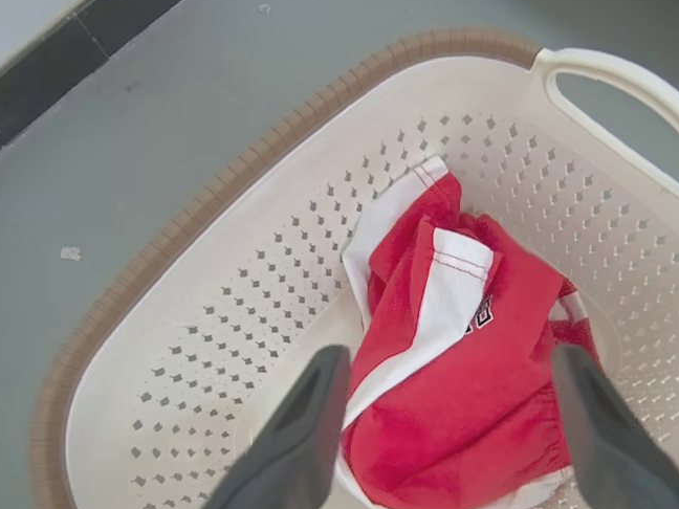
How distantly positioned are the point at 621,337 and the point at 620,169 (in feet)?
0.322

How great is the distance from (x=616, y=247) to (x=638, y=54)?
26.4 cm

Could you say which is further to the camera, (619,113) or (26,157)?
(26,157)

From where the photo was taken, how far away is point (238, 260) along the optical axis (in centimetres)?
29.0

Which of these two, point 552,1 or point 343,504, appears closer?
point 343,504

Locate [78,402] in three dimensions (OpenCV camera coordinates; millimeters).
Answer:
(-115, 68, 258)

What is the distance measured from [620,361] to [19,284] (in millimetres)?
412

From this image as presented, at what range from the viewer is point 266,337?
34.4 centimetres

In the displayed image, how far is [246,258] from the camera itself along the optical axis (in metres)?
0.293

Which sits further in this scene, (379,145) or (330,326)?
(330,326)

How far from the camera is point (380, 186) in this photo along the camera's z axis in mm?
317

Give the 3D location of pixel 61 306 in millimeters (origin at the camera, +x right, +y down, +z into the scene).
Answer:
(-191, 38, 409)

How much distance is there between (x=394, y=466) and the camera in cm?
25.4

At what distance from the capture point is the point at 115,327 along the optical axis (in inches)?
10.09

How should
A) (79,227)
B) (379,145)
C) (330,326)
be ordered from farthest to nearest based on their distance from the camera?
(79,227) > (330,326) > (379,145)

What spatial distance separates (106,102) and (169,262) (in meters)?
0.270

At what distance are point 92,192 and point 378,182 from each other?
0.242 meters

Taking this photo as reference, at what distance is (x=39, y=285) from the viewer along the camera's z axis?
16.44 inches

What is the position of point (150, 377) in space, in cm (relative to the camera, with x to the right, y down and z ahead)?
(-9.5, 6.4, 28.9)

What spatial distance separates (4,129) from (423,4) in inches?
13.91

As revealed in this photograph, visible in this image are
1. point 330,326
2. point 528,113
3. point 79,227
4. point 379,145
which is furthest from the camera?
point 79,227

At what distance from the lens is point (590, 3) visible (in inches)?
17.30

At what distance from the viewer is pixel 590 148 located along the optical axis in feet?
0.733
